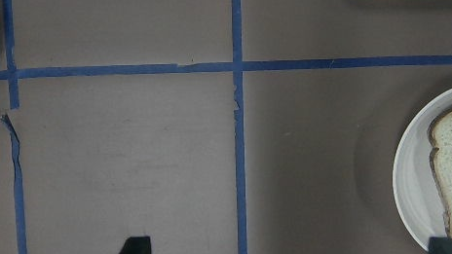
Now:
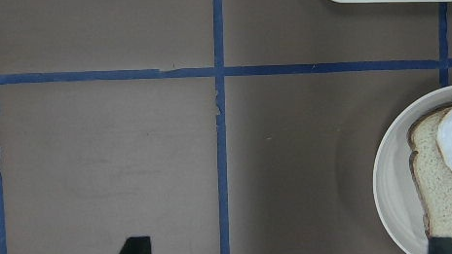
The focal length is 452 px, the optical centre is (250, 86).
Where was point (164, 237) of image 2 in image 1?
[181, 232]
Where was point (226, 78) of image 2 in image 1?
[245, 73]
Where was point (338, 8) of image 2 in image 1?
[358, 2]
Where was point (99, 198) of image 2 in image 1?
[118, 192]
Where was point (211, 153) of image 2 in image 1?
[229, 148]
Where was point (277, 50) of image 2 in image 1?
[296, 44]
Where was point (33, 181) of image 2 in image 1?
[52, 175]
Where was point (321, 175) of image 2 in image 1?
[340, 171]
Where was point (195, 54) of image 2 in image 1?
[213, 48]
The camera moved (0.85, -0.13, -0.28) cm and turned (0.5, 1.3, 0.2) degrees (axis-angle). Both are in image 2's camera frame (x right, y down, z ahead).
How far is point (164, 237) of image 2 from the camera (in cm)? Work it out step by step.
Match in image 1: (181, 232)
Lens distortion: small
Without the rotation = (181, 232) rotated by (-0.5, -1.3, -0.2) degrees = (171, 237)
Shift in x = 171 - 164 = 7 px, too small to triangulate
Depth by eye ≈ 49.3 cm
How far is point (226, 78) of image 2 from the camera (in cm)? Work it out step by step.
Match in image 1: (245, 73)
Lens distortion: small
Without the rotation = (245, 73) rotated by (-0.5, -1.3, -0.2) degrees = (235, 77)
Shift in x = 235 - 226 = 9 px, too small to triangulate
Depth by eye ≈ 48.6 cm
